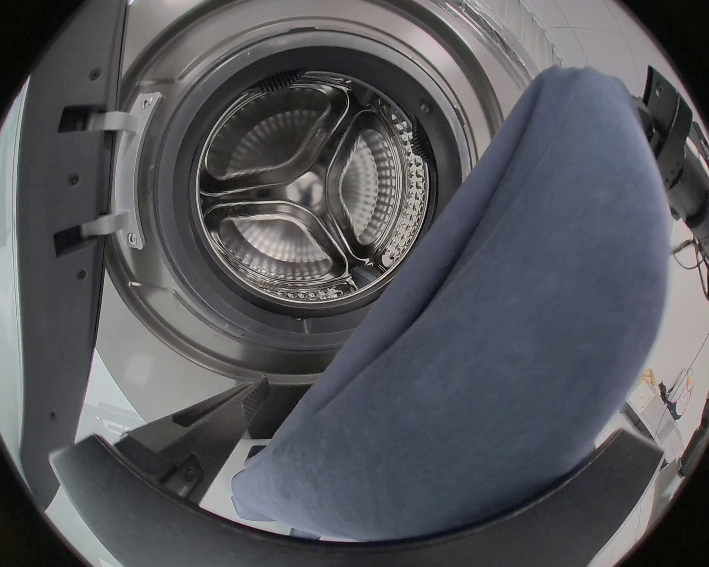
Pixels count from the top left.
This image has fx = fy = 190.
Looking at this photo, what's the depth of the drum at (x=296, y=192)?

40.4 centimetres

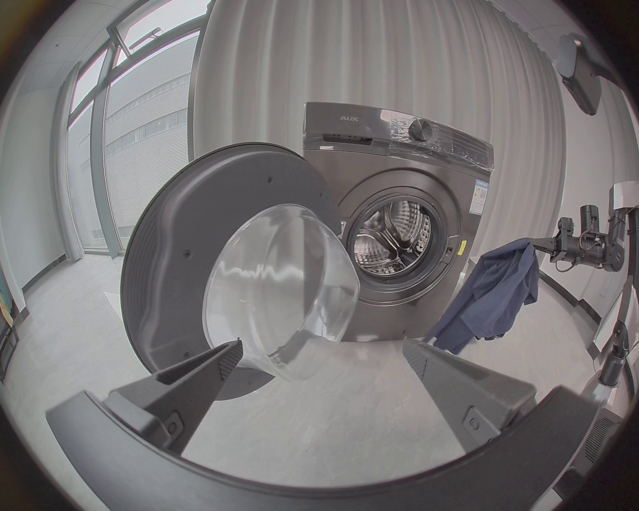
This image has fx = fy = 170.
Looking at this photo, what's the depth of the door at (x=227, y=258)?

18.2 centimetres

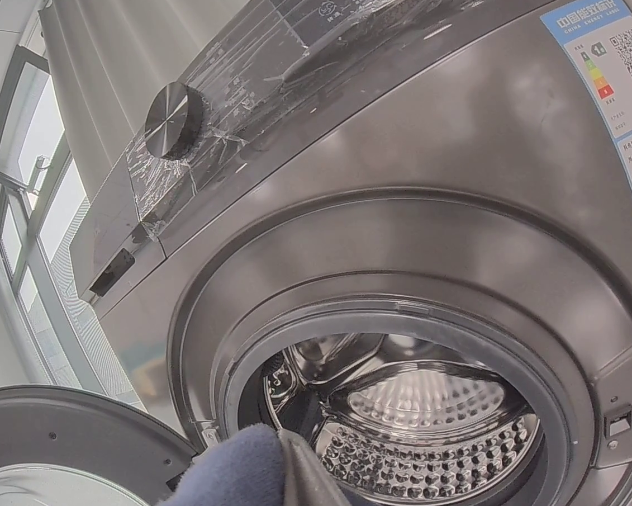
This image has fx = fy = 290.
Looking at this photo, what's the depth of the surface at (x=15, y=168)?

182.5 centimetres

